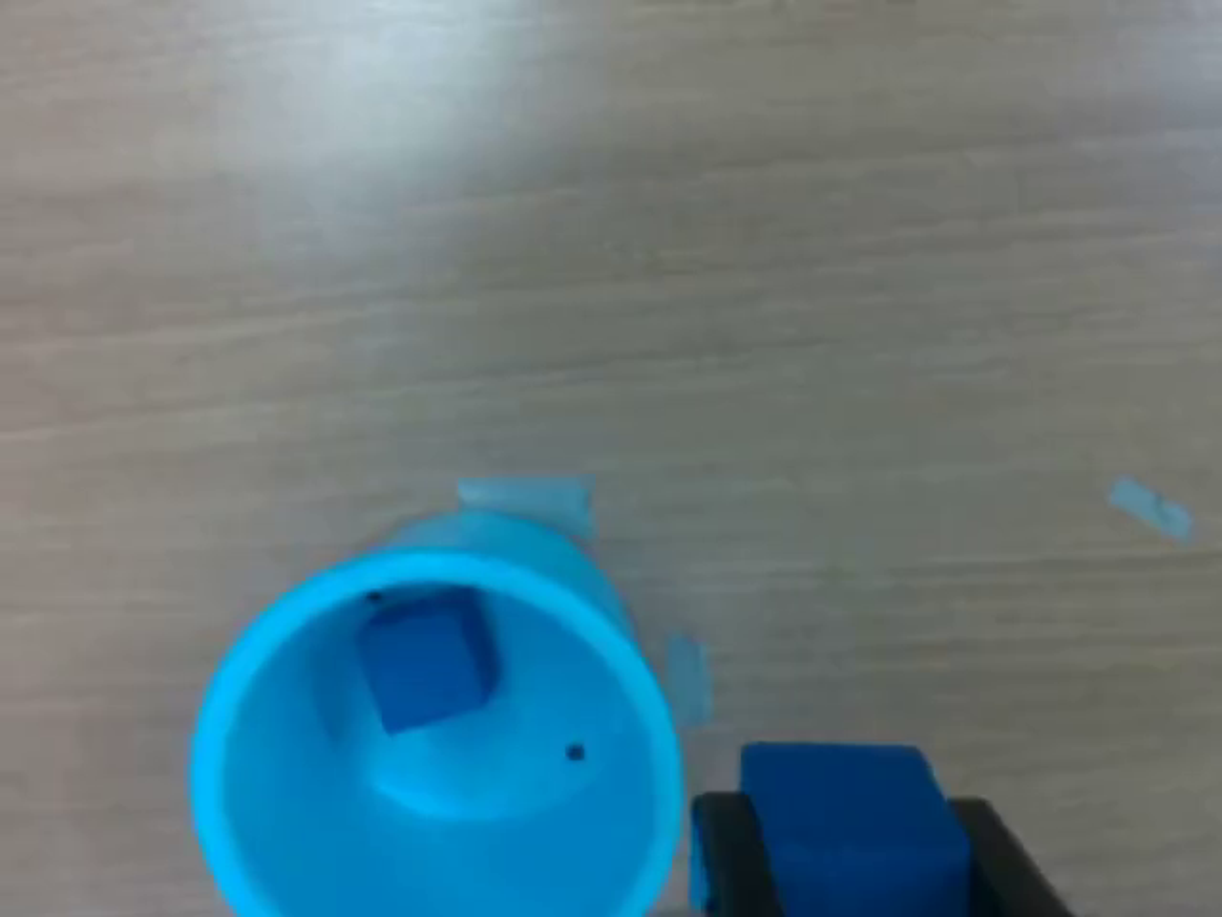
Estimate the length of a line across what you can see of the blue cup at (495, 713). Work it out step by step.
Physical span ≈ 9.5 cm
Edge pixels: (201, 713), (669, 713)
Span in pixels = 669 − 201 = 468 px
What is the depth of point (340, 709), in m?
0.30
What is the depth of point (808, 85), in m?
0.28
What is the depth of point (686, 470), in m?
0.30
